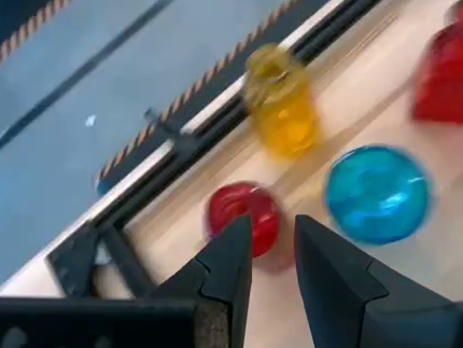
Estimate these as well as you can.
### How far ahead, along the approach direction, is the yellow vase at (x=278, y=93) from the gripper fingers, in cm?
17.4

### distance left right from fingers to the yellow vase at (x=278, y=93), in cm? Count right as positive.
1.4

